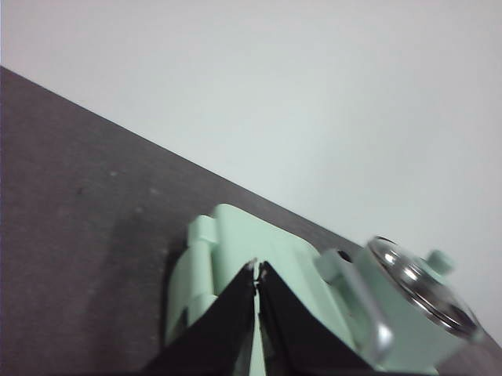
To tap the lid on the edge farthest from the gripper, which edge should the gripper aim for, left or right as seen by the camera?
Right.

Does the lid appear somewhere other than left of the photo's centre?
Yes.

